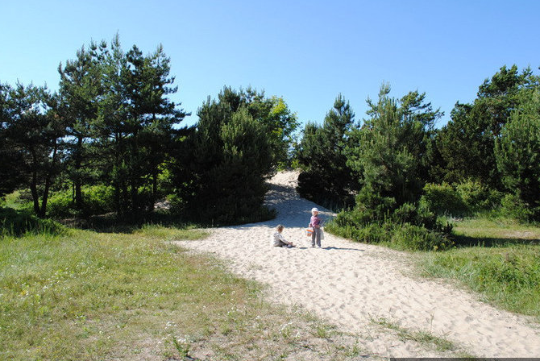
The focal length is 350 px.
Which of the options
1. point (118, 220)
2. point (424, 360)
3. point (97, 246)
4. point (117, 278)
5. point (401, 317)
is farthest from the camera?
point (118, 220)

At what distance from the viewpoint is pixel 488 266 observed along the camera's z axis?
7746 millimetres

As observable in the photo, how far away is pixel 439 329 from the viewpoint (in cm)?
510

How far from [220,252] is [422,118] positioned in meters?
29.3

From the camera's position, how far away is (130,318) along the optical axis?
511 centimetres

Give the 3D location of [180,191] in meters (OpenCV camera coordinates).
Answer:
(-4.28, 0.52, 16.71)

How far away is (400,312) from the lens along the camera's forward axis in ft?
18.9

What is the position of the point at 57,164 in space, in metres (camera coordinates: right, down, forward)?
(-9.50, -0.70, 15.67)

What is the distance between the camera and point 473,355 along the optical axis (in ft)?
14.2

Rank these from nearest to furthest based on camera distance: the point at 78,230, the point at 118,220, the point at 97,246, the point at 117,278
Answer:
the point at 117,278 → the point at 97,246 → the point at 78,230 → the point at 118,220

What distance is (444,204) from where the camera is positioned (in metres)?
20.7

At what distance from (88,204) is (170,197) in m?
4.20

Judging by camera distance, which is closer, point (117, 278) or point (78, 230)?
point (117, 278)

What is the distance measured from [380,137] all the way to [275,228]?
17.2 feet

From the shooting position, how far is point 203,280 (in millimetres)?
7189

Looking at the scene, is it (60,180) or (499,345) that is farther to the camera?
(60,180)

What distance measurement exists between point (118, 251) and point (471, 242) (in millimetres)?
11021

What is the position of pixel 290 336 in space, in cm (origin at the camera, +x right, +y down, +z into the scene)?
(28, 210, 472)

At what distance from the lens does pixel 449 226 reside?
11.6 m

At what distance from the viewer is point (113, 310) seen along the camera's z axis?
5.36 metres

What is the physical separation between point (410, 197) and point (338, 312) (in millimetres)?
7310

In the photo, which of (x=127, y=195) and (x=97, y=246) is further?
(x=127, y=195)

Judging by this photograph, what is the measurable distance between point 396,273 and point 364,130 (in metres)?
6.16
